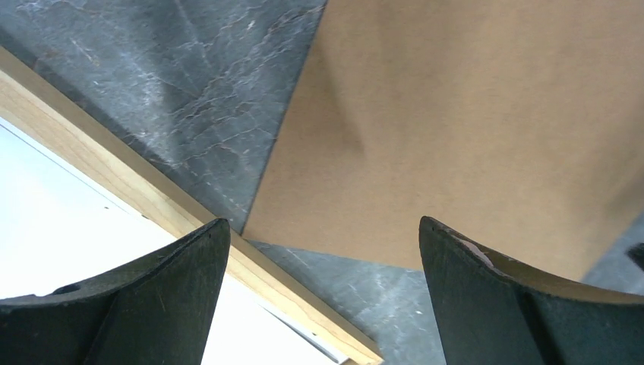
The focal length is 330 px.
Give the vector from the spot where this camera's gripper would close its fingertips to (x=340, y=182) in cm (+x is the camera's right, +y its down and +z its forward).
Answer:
(1.0, -1.9, 3.8)

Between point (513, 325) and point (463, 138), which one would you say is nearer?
point (513, 325)

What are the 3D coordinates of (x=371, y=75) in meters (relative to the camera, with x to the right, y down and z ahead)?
(0.022, -0.054, 0.163)

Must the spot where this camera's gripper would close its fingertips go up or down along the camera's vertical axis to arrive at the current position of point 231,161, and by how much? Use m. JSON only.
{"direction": "up", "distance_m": 0.030}

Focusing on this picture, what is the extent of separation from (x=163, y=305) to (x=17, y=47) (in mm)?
117

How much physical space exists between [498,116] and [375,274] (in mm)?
128

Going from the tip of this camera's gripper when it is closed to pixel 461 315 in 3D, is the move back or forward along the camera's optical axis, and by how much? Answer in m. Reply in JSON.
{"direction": "back", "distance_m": 0.048}

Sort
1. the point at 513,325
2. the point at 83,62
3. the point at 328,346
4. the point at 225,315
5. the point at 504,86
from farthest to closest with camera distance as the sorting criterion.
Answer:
1. the point at 328,346
2. the point at 225,315
3. the point at 504,86
4. the point at 83,62
5. the point at 513,325

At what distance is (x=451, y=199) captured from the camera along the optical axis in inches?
8.39

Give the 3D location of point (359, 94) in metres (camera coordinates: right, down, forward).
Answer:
(0.016, -0.045, 0.166)

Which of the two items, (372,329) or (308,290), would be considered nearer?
(308,290)

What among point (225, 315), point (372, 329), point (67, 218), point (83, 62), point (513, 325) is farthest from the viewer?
point (372, 329)

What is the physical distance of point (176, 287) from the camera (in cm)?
9.6

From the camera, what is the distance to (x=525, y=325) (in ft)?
0.23

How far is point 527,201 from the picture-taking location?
0.758 ft

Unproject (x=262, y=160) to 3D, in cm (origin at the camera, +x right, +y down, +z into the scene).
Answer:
(-3.3, -1.2, 16.9)

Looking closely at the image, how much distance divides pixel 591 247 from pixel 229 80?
315mm

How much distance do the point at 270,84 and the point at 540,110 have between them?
0.16 metres

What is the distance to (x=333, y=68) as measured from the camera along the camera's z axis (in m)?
0.16

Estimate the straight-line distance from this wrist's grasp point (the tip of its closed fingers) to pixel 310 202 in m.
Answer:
0.04

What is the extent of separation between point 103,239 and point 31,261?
1.41 inches

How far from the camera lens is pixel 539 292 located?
66mm

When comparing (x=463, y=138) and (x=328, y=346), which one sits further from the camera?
(x=328, y=346)

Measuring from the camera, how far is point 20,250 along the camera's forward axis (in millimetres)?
159

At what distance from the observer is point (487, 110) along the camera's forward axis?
0.617ft

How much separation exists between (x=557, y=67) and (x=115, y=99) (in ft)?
0.75

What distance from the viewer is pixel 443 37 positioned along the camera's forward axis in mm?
162
